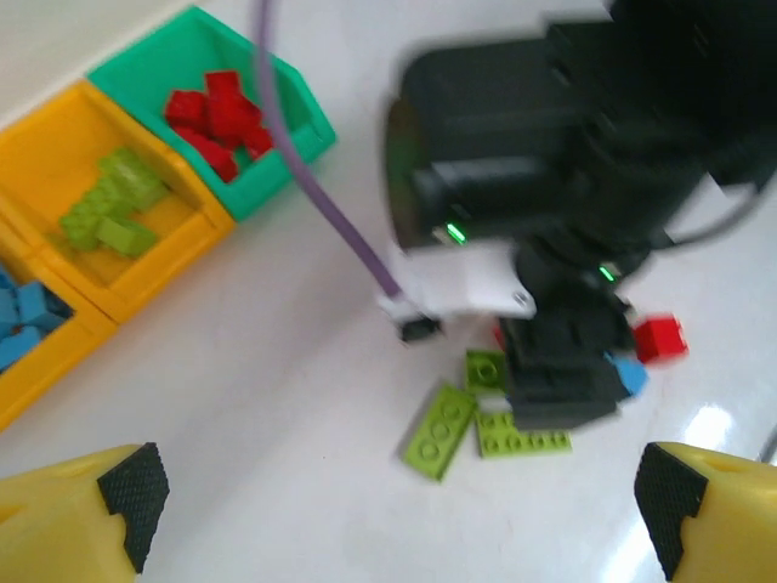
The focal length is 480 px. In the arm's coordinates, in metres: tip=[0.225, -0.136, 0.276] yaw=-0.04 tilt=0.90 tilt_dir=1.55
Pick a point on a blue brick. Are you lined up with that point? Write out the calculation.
Blue brick: at (15, 346)
Spot straight below the gripper: (410, 506)
Error right in the picture ≈ -0.292 m
Error up in the picture ≈ 0.109 m
Picture right, in the arm's axes = (cos(yaw), sin(yaw)) = (cos(-0.04), sin(-0.04)) = (0.999, -0.040)
Picture up, in the arm's axes = (-sin(yaw), cos(yaw)) = (0.040, 0.999)
Move = error right · picture right + error up · picture up = -0.292 · (0.999, -0.040) + 0.109 · (0.040, 0.999) = (-0.287, 0.121) m
Goal = tip + move = (0.225, -0.136) + (-0.287, 0.121) = (-0.062, -0.015) m
Distance to move = √((-0.287)² + 0.121²) = 0.311 m
Lined up (within 0.02 m)? 0.311 ≥ 0.02, so no
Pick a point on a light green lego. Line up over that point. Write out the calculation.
Light green lego: at (435, 442)
Spot straight below the gripper: (410, 506)
Error right in the picture ≈ 0.018 m
Error up in the picture ≈ 0.041 m
Picture right, in the arm's axes = (cos(yaw), sin(yaw)) = (cos(-0.04), sin(-0.04)) = (0.999, -0.040)
Picture up, in the arm's axes = (-sin(yaw), cos(yaw)) = (0.040, 0.999)
Move = error right · picture right + error up · picture up = 0.018 · (0.999, -0.040) + 0.041 · (0.040, 0.999) = (0.020, 0.040) m
Goal = tip + move = (0.225, -0.136) + (0.020, 0.040) = (0.245, -0.096) m
Distance to move = √(0.020² + 0.040²) = 0.045 m
Lined up before moving (within 0.02 m)? 0.045 ≥ 0.02, so no
